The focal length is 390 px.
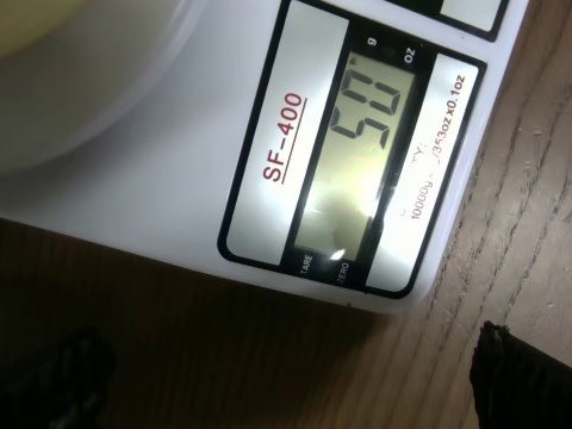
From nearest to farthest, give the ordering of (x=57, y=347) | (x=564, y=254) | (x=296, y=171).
(x=57, y=347), (x=296, y=171), (x=564, y=254)

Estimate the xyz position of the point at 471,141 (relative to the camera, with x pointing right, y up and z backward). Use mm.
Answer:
(51, 20, -104)

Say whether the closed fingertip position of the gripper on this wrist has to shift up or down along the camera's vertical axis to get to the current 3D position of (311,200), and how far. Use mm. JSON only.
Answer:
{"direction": "up", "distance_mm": 38}

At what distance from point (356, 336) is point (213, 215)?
64mm

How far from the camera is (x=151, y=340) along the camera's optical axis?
5.04 inches

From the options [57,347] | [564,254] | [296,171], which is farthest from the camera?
[564,254]

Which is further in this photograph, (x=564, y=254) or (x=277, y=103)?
(x=564, y=254)

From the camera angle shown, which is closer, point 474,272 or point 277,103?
point 277,103

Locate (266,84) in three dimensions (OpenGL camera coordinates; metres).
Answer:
(-0.005, 0.032, -0.096)

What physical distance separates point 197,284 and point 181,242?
2.9 cm

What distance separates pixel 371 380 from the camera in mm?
129

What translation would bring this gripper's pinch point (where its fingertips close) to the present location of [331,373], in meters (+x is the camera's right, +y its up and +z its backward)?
(0.014, -0.019, -0.034)

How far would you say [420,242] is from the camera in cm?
10.7

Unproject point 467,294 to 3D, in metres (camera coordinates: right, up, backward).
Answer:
(0.060, -0.026, -0.126)

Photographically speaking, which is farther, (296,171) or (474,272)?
(474,272)

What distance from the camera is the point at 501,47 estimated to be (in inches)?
3.96

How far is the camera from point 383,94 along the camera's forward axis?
0.100 metres

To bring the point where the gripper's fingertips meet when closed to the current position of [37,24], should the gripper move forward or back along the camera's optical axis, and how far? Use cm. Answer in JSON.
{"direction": "back", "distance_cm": 1.9}

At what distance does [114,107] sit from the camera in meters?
0.088

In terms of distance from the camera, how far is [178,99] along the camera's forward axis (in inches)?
3.71

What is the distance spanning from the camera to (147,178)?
0.097 metres

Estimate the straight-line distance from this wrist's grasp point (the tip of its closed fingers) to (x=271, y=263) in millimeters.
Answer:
23

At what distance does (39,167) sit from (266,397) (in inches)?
3.83

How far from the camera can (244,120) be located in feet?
0.316

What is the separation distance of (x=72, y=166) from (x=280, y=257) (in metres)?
0.057

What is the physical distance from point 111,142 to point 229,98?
0.031m

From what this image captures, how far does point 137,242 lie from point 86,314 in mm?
45
